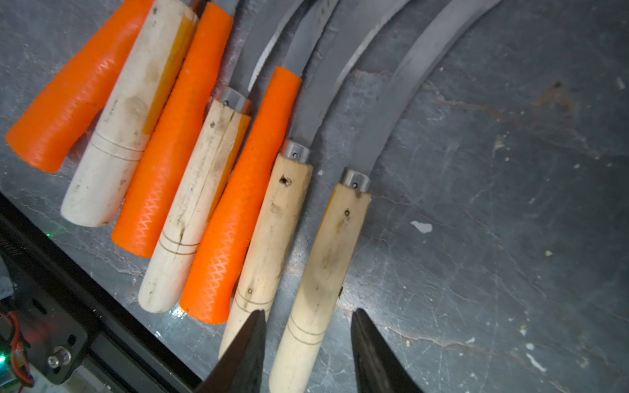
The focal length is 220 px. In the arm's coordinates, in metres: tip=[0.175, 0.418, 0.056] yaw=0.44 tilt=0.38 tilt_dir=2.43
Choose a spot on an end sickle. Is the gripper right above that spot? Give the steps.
End sickle: pixel (323, 266)
Spot straight below the gripper: (316, 293)
Offset right in the image ~ 0.003 m
Offset up in the image ~ 0.014 m
Image right, in the arm's axes = (cos(yaw), sin(yaw)) = (cos(0.44), sin(0.44)) = (0.905, 0.426)
Image up, in the arm's axes = (-sin(yaw), cos(yaw)) = (-0.426, 0.905)
Move = offset right * image right + offset up * image up = 0.003 * (0.905, 0.426) + 0.014 * (-0.426, 0.905) = (-0.003, 0.014) m
Target = tip + move = (0.175, 0.418) + (-0.003, 0.014) = (0.172, 0.432) m
Length of the move = sqrt((-0.003)**2 + 0.014**2) = 0.014 m
Lined up (within 0.02 m)? 0.014 < 0.02, so yes
